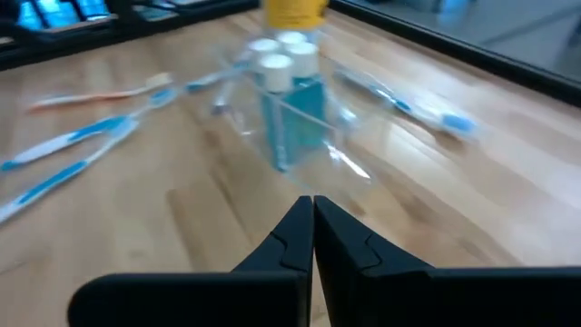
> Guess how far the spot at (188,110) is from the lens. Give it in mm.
353 millimeters.
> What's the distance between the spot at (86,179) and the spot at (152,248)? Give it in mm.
116 millimeters.
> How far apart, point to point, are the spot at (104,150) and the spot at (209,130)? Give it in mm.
109 millimeters.
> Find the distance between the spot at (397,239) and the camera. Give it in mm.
218 millimeters.
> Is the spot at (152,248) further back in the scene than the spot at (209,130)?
No.
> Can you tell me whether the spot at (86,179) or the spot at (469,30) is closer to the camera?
The spot at (86,179).
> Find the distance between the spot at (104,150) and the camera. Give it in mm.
306 millimeters.
